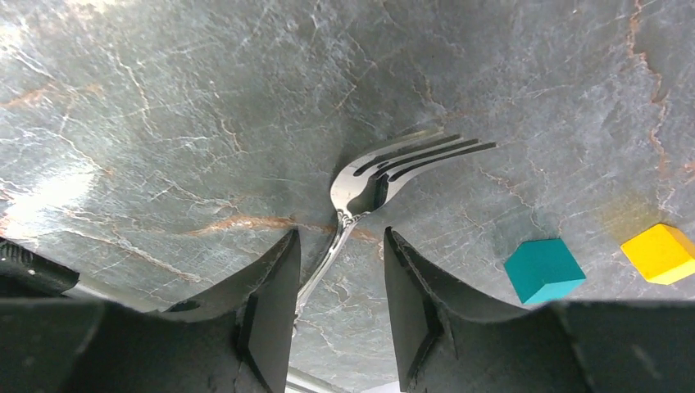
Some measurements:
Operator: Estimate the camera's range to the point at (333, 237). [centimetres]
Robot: 15.6
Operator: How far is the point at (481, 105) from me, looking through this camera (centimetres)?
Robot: 11.4
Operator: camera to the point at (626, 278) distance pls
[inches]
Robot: 10.7
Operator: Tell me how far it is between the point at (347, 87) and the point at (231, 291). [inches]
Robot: 2.5
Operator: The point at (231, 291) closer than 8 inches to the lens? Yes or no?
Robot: yes
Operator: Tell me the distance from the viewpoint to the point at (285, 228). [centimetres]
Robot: 14.5
